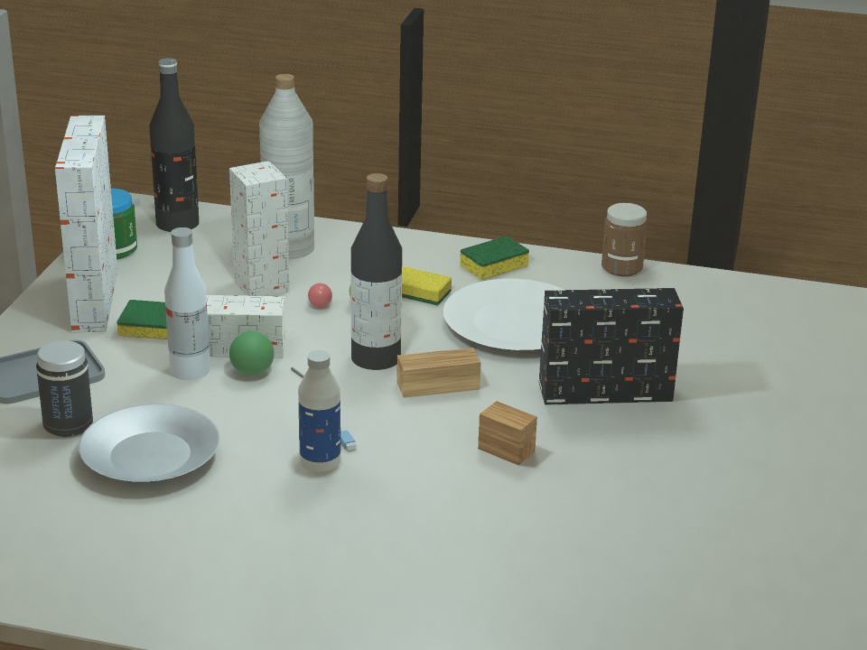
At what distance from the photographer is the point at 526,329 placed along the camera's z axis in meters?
2.56

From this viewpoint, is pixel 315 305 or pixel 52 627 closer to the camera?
pixel 52 627

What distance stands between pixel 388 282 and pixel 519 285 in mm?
350

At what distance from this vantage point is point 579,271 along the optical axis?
8.995 ft

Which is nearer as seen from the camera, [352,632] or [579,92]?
[352,632]

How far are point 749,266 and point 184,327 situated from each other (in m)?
2.68

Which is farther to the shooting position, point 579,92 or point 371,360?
point 579,92

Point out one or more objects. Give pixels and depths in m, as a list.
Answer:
- bottle [319, 415]: 2.167 m
- jar [624, 239]: 2.688 m

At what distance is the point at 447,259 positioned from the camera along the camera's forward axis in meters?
2.77

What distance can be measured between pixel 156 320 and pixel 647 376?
29.90 inches

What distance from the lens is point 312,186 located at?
2.72m

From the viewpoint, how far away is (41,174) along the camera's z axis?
16.903 ft

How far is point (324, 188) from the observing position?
5.11 metres

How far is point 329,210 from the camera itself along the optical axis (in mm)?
4971

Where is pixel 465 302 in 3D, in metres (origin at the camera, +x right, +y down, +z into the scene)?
(0.052, -0.036, 2.612)

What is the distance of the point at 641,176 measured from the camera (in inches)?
206.50

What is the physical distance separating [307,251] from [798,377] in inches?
33.64

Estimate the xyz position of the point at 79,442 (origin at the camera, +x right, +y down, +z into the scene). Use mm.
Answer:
(-484, 161, 2216)
